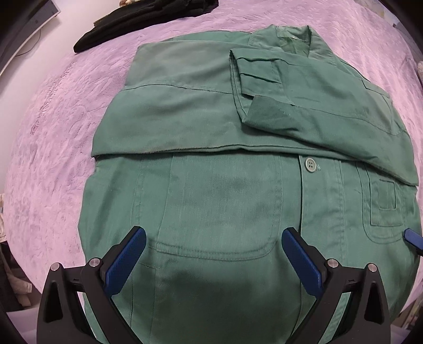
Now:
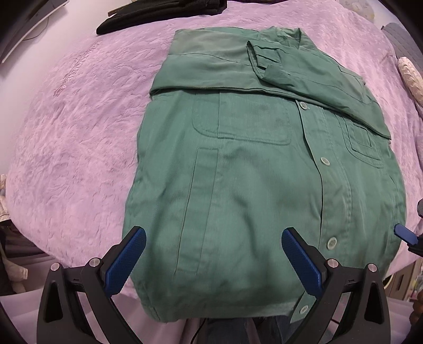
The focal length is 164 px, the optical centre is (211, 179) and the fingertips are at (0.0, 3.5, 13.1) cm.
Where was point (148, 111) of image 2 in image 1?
[85, 192]
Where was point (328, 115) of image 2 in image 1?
[347, 174]
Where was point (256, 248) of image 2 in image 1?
out of view
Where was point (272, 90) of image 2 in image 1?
[260, 145]
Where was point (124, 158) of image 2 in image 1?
[76, 243]
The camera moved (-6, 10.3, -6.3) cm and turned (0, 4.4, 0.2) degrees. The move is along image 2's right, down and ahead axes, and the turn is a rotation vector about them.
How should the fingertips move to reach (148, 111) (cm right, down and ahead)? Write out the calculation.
Same point in image 1: (85, 192)
Lens distortion: too large to triangulate
Depth by eye ≈ 18.4 cm
Right of the camera ≈ -8.0 cm
Down from the camera ≈ -8.7 cm
Offset = (right, down, depth) - fingertips = (-8.0, -8.7, 18.4) - (0.0, 3.5, 13.1) = (-8.0, -12.2, 5.3) cm
Would the fingertips close on that exact spot? no
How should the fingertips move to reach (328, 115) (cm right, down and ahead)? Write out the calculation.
Same point in image 1: (347, 174)
Lens distortion: too large to triangulate
Depth by eye ≈ 20.2 cm
Right of the camera ≈ 19.3 cm
Down from the camera ≈ -10.5 cm
Offset = (right, down, depth) - fingertips = (19.3, -10.5, 20.2) - (0.0, 3.5, 13.1) = (19.3, -14.0, 7.1) cm
Would the fingertips close on that exact spot? no
